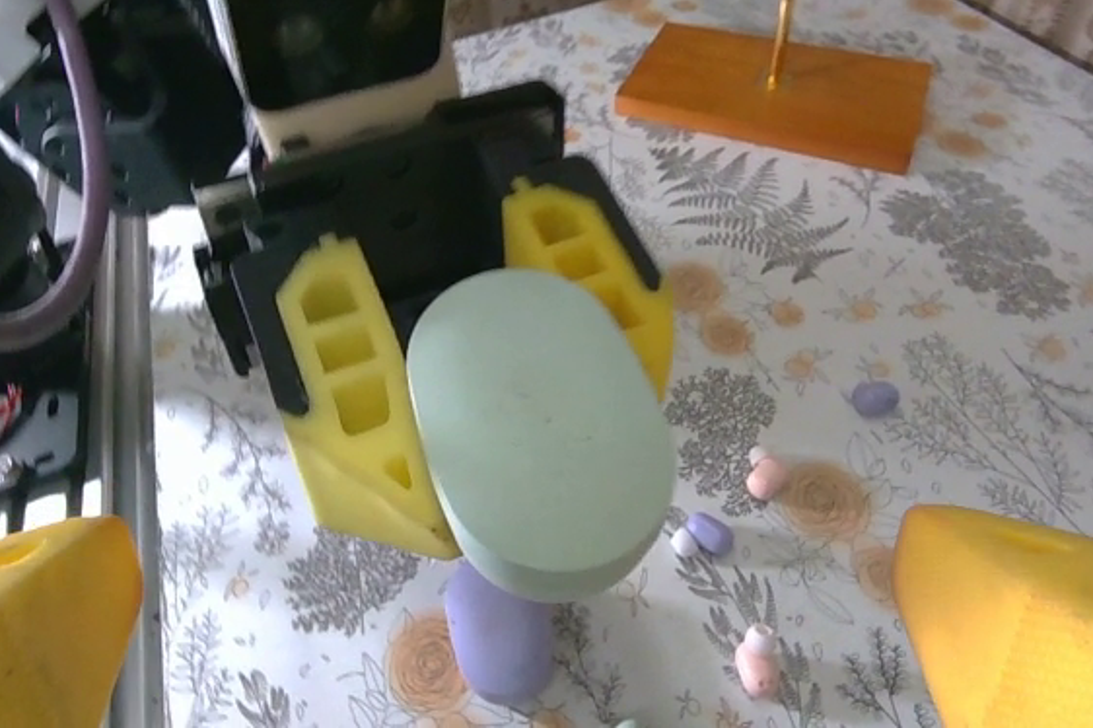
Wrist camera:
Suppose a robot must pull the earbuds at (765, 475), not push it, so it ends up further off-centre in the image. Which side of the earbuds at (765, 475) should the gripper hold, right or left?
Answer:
Right.
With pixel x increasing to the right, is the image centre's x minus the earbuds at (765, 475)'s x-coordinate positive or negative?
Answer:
Negative.
